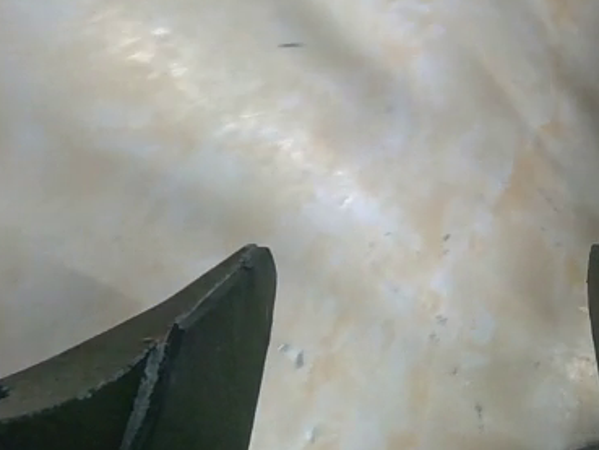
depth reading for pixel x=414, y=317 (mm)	235
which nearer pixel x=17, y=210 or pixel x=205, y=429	pixel x=205, y=429
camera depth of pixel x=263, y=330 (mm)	145
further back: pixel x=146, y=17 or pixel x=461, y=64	pixel x=461, y=64
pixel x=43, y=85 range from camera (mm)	177
